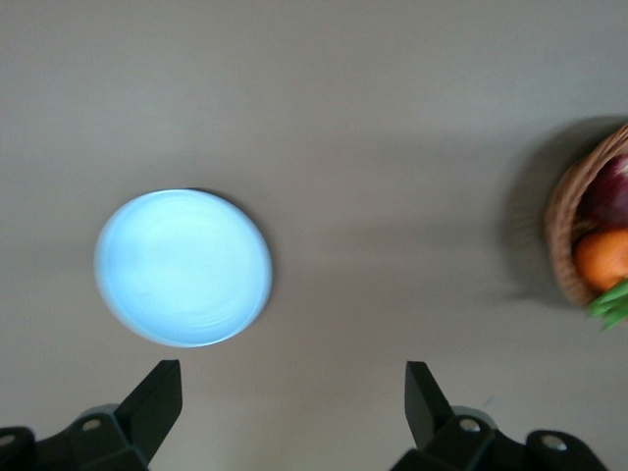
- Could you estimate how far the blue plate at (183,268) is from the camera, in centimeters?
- 46.7 centimeters, roughly.
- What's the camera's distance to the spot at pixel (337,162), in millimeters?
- Looks like 446 millimeters.
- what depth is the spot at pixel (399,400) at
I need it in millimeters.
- I'd say 542 millimeters.
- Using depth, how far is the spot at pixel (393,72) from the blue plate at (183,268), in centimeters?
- Close to 33.7 centimeters.
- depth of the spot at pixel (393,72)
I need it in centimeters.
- The camera is 42.2 centimeters from the spot at pixel (393,72).
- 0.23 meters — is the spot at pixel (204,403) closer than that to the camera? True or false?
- false
